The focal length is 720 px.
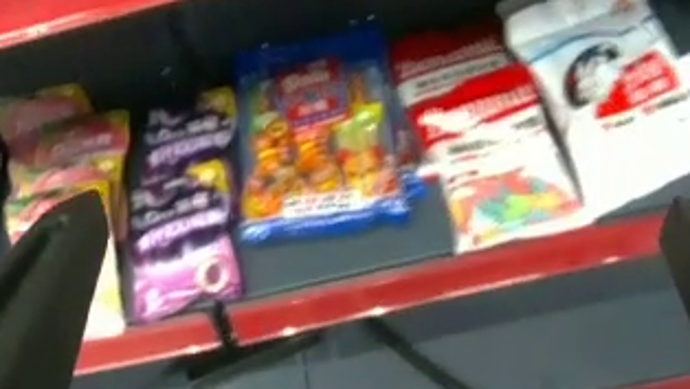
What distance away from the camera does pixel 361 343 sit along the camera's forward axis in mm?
1041

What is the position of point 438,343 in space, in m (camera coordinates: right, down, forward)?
(0.136, 0.219, 1.029)

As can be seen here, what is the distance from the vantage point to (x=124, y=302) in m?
0.696

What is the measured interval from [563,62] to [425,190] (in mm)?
177

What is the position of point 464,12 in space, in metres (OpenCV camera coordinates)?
(0.132, -0.198, 0.809)

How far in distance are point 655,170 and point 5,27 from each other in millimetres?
546

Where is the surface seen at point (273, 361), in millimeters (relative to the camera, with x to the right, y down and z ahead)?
(-105, 249, 1046)

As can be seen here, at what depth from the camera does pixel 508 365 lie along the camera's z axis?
39.40 inches

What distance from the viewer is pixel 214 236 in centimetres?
69.8

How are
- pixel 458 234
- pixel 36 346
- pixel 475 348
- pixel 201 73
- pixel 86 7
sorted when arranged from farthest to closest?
1. pixel 475 348
2. pixel 201 73
3. pixel 458 234
4. pixel 86 7
5. pixel 36 346

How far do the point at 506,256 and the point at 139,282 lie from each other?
35.3 centimetres

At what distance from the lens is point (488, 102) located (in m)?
0.690

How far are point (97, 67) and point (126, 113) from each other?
0.058 m

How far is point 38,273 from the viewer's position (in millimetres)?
100

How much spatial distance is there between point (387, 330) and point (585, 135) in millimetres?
477

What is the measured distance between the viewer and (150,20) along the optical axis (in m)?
0.758

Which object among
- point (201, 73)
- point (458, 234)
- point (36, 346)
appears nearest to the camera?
point (36, 346)

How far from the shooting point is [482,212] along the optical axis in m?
0.665

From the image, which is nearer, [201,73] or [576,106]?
[576,106]

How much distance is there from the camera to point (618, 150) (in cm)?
66.2

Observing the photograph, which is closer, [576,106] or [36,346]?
[36,346]

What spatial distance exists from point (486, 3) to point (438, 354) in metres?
0.491
